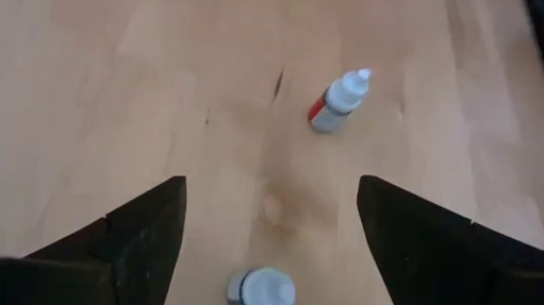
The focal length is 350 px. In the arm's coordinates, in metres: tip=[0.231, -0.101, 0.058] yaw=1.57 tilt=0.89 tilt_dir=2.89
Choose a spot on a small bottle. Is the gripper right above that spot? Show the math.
Small bottle: at (261, 292)
Where the gripper would land: (210, 238)
Offset right in the image ≈ 0.012 m
Offset up in the image ≈ -0.026 m
Image right, in the arm's axes = (cos(yaw), sin(yaw)) = (cos(1.57), sin(1.57)) = (0.001, 1.000)
Image up, in the arm's axes = (-sin(yaw), cos(yaw)) = (-1.000, 0.001)
Move = offset right * image right + offset up * image up = 0.012 * (0.001, 1.000) + (-0.026) * (-1.000, 0.001) = (0.026, 0.012) m
Goal = tip + move = (0.231, -0.101) + (0.026, 0.012) = (0.257, -0.089) m
Length of the move = sqrt(0.026^2 + 0.012^2) = 0.029 m
Lined up (within 0.02 m)? 0.029 >= 0.02, so no
